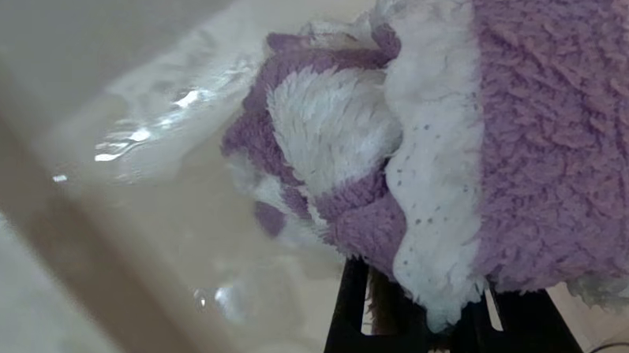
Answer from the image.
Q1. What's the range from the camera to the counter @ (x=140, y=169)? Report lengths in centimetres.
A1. The counter @ (x=140, y=169) sits about 34.3 centimetres away.

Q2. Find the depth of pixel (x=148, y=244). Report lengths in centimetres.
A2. Estimated at 35.2 centimetres.

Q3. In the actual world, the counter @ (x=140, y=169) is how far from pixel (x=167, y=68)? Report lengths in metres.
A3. Around 0.067 metres, point to point.

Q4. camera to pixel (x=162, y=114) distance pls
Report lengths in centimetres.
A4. Estimated at 33.4 centimetres.

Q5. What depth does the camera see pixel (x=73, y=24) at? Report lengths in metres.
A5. It's 0.330 metres away.

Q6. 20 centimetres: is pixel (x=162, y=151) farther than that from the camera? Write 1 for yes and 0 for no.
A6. 1

